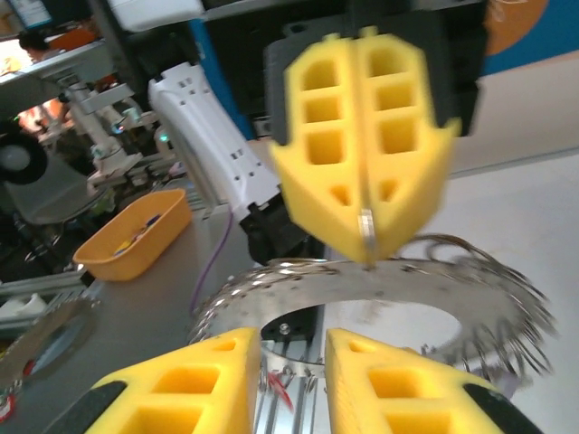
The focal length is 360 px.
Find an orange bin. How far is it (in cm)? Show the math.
Position in the image: (157, 241)
Edges: (93, 274), (186, 197)
Size in pixels = √((186 - 93)² + (274 - 197)²) = 121 px
Physical size ≈ 23.7 cm
Depth = focal length · physical size / size in pixels = 360 · 23.7 / 121 = 70.5 cm
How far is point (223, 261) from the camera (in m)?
0.63
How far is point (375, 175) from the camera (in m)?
0.09
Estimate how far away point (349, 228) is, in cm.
9.0
